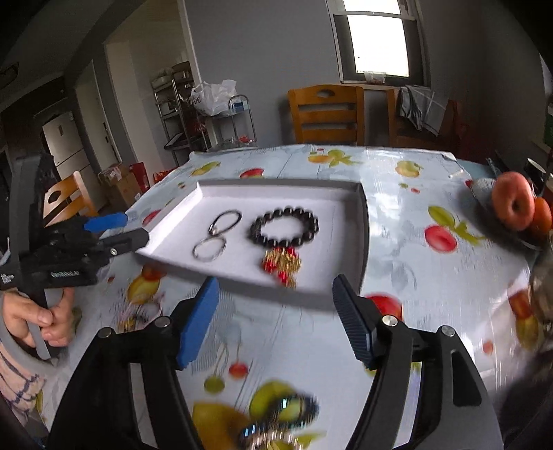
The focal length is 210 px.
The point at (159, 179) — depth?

Roughly 82 in

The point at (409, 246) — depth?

Roughly 9 in

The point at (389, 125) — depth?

Roughly 34 in

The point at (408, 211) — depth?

Roughly 11 in

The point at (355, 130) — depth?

Roughly 40 in

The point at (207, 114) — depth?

Roughly 41 in

